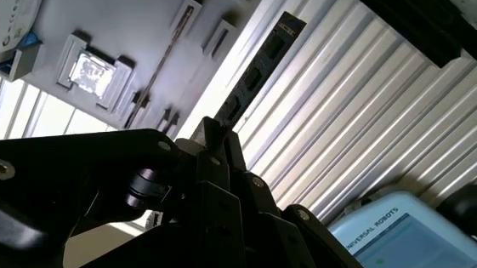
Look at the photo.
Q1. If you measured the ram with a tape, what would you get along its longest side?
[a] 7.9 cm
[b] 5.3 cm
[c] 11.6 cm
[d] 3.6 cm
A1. [b]

